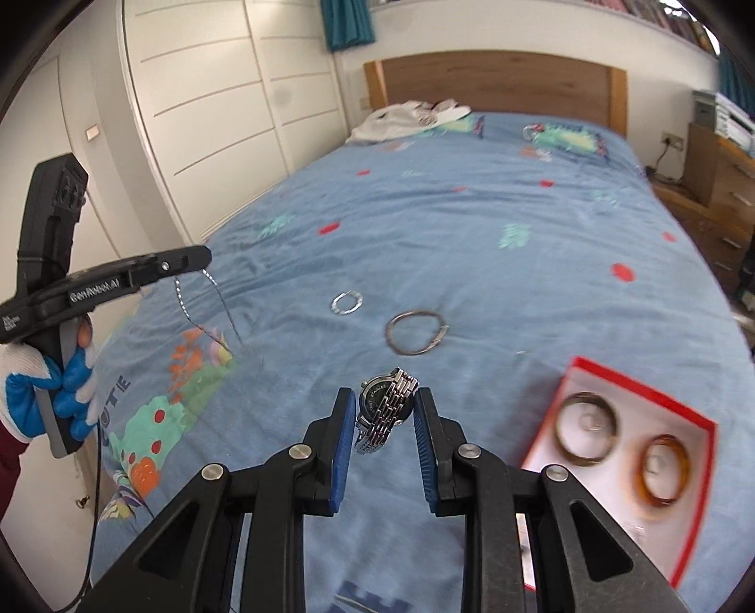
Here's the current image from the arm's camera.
the watch near column 386, row 399 real width ... 2.0 cm.
far object the white garment vs the watch near column 386, row 399 ... The white garment.
